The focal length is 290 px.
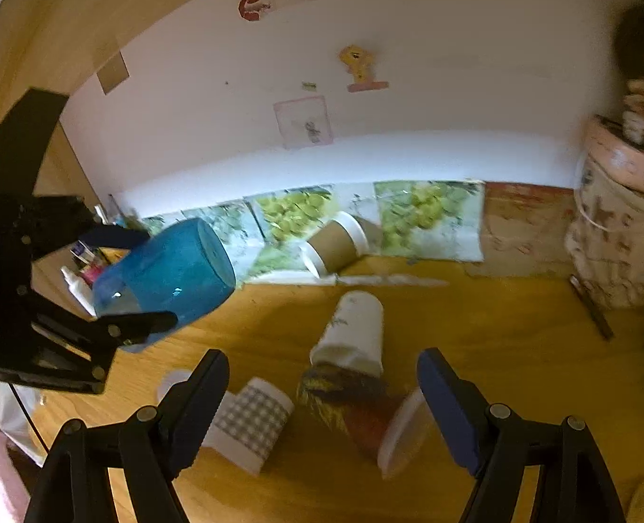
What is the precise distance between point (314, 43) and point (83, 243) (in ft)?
1.033

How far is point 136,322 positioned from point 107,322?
1.8 cm

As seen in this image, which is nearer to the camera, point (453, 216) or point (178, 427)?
point (178, 427)

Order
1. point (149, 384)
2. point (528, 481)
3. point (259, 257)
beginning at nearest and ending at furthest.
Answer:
point (528, 481), point (149, 384), point (259, 257)

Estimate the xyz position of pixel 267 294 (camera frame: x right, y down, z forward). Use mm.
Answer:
(-80, 48, 422)

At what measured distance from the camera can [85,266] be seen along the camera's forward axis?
1.523 ft

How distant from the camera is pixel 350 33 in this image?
0.259 meters

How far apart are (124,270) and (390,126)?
324 mm

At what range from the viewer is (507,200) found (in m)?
0.348

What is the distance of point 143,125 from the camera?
1.282ft

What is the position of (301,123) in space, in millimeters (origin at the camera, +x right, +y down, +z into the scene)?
(-27, -183, 355)

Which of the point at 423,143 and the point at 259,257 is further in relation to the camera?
the point at 259,257

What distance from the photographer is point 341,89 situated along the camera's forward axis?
12.26 inches

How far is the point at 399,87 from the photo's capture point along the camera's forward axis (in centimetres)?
29.2

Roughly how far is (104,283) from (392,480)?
278 mm

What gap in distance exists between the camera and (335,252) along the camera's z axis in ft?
1.278

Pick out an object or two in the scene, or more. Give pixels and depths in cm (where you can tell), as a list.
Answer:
- floral box (627, 252)
- clear lid (403, 435)
- table (509, 319): 29.2 cm
- checked cup (249, 423): 22.2 cm
- white paper cup (353, 333): 26.4 cm
- brown cup (334, 245): 38.9 cm

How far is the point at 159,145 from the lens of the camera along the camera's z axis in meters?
0.416
